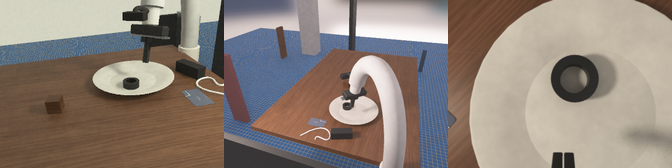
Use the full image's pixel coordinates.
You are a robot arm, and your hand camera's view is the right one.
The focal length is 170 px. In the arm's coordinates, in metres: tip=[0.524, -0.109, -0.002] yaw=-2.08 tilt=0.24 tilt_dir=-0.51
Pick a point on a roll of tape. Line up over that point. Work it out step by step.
Roll of tape: pixel (585, 67)
Going straight down, the gripper lands at: (563, 139)
Gap right in the picture: about 0.024 m
Gap up in the picture: about 0.082 m
Picture right, in the arm's axes = (cos(yaw), sin(yaw)) = (cos(-2.08), sin(-2.08)) = (-0.487, -0.873)
Picture up, in the arm's axes = (-sin(yaw), cos(yaw)) = (0.873, -0.487)
Move = gap right * picture right + gap up * picture up = 0.024 * (-0.487, -0.873) + 0.082 * (0.873, -0.487) = (0.060, -0.061) m
Goal = tip + move = (0.524, -0.109) + (0.060, -0.061) = (0.584, -0.170) m
Length of the move = sqrt(0.060^2 + (-0.061)^2) = 0.086 m
Lined up to begin with (within 0.02 m)? 0.086 >= 0.02, so no
